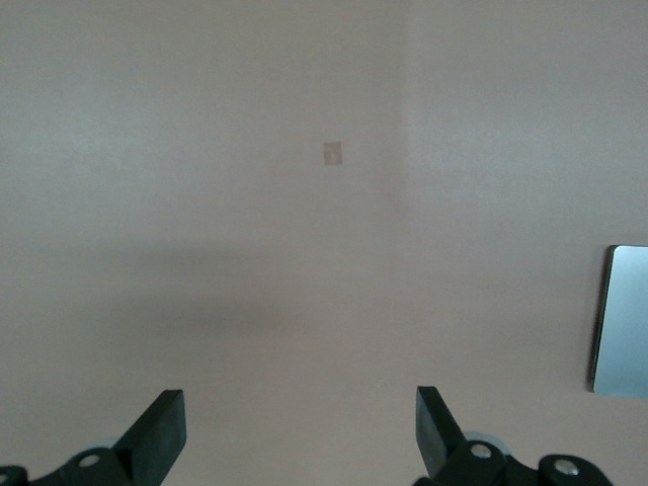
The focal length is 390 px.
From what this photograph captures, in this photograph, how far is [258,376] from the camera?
0.562m

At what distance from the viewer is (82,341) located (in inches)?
22.25

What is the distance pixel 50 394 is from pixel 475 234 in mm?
657

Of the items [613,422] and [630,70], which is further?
[613,422]

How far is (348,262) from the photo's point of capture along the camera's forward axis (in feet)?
1.765

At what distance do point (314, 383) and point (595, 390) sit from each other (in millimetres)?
394

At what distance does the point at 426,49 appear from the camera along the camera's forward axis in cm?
50.0

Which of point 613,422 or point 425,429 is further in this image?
point 613,422

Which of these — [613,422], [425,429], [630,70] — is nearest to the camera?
[425,429]

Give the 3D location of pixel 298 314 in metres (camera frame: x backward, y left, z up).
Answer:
(-0.549, 0.040, -0.094)

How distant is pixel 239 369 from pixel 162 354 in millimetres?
113

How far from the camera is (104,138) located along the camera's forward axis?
528 millimetres

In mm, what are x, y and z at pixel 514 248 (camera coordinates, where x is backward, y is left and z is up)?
(-528, -254, -2)

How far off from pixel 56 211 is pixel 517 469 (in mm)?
624

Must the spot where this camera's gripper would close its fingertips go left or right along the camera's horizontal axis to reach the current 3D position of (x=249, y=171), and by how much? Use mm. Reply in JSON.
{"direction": "left", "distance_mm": 94}

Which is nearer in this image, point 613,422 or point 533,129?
point 533,129

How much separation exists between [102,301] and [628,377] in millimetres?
746

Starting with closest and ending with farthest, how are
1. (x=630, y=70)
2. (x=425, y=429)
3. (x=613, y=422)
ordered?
(x=425, y=429) → (x=630, y=70) → (x=613, y=422)

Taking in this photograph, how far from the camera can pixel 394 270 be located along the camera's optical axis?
53.7 centimetres

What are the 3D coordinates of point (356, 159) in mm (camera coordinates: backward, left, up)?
(-521, -39, 117)

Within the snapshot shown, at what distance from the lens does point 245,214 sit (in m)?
0.535

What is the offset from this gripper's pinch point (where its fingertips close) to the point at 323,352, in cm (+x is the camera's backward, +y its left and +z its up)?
(-39.0, -0.5, -8.7)

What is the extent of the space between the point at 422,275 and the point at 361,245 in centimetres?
9.3

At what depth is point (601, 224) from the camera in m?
0.520

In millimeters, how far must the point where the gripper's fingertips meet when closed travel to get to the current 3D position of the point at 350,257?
378

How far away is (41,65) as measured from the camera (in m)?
0.519

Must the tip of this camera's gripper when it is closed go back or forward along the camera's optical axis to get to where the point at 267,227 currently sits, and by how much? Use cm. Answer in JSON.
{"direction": "forward", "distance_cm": 37.2}
